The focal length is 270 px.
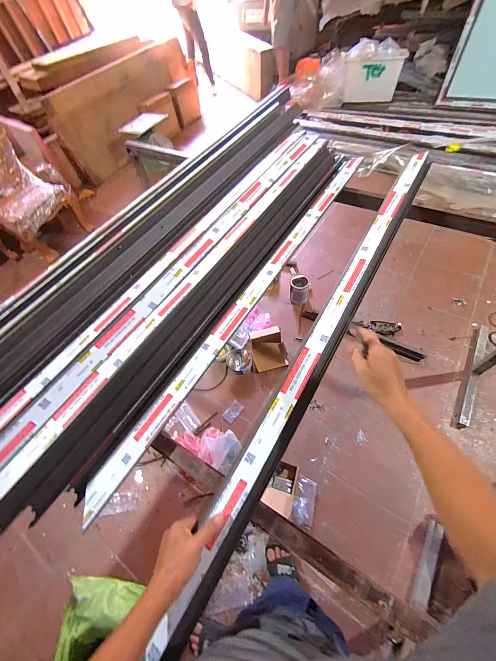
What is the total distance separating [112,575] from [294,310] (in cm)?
160.7

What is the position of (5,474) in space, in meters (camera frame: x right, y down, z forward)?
(-0.441, 0.262, 0.492)

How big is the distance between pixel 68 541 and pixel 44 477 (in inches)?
41.66

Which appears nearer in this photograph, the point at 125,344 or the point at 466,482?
the point at 466,482

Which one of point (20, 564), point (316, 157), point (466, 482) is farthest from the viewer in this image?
point (20, 564)

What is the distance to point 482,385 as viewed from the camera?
4.638ft

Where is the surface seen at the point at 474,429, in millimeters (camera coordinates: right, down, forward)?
(1119, 489, 1337)

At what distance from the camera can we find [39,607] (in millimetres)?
1120

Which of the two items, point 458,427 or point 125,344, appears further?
point 458,427

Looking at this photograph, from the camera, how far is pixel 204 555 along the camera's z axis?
460 millimetres

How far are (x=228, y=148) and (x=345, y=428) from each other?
4.695 feet

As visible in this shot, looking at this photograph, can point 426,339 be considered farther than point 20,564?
Yes

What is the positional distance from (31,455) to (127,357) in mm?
240

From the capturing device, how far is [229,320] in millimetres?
739

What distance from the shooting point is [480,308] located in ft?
5.438

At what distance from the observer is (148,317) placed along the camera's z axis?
0.661m

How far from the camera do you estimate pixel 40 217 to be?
210.1 centimetres

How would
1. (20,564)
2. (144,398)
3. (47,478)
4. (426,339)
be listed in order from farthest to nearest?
(426,339) → (20,564) → (144,398) → (47,478)

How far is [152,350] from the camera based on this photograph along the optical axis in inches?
25.33

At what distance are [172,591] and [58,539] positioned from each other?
122.2cm

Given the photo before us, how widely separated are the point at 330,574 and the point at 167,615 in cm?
27.4

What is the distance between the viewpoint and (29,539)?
121.6 cm

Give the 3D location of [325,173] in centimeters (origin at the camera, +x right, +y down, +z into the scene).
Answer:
(30.7, -61.9, 106.8)
